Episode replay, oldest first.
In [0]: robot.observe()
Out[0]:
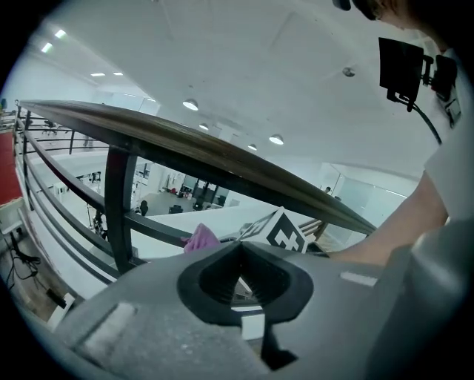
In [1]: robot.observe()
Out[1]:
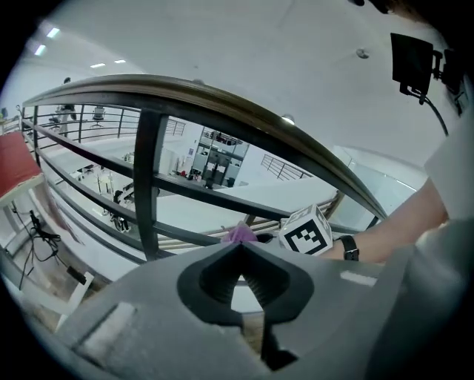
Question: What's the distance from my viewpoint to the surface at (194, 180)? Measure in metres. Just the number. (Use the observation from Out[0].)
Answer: 7.65

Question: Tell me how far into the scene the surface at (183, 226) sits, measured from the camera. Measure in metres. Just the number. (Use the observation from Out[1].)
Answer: 2.12

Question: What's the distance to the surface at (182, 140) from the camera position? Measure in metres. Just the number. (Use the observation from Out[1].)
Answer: 6.65

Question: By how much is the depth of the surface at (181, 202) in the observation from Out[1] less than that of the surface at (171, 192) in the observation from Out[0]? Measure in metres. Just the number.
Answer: 5.25

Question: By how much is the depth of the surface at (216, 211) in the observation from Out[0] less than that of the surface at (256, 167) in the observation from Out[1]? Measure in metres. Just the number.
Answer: 6.07

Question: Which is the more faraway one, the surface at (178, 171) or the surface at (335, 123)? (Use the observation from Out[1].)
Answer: surface at (178, 171)

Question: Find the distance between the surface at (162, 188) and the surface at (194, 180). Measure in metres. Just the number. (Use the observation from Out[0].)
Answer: 2.35

